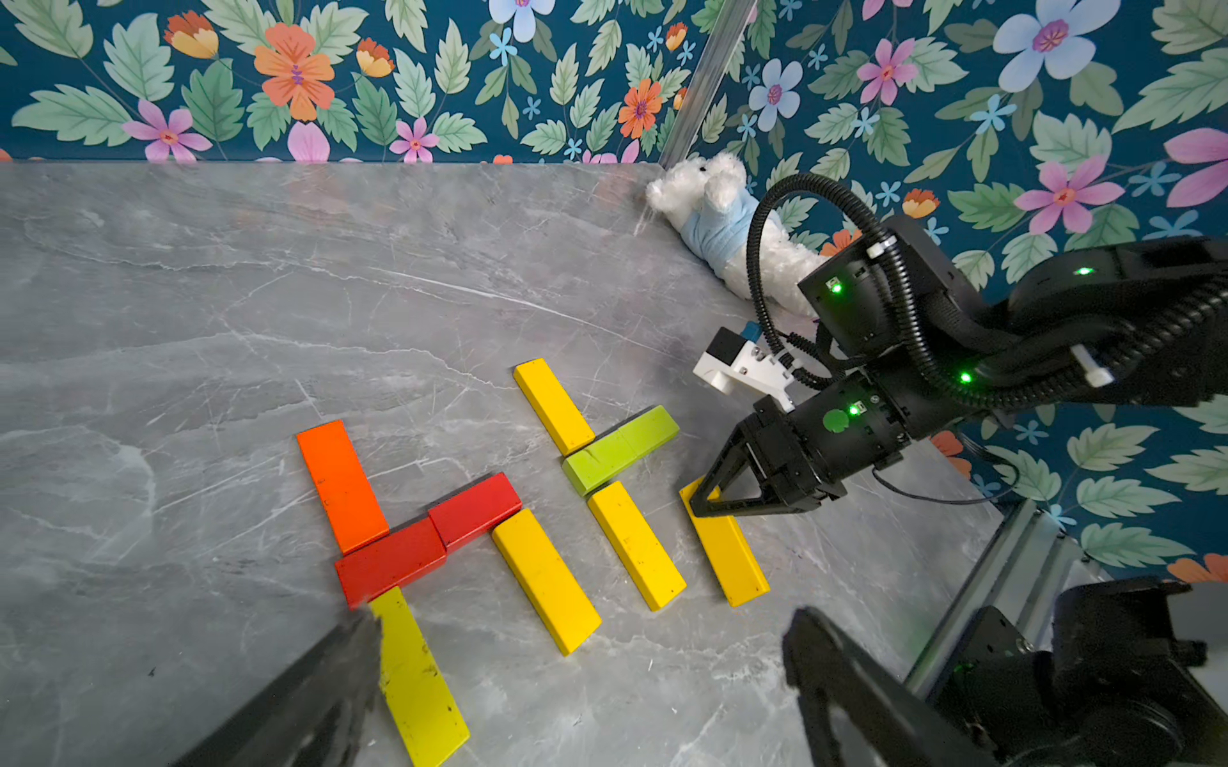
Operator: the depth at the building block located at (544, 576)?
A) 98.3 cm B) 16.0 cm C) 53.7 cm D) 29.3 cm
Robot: D
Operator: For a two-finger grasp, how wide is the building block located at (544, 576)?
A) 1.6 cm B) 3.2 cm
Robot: B
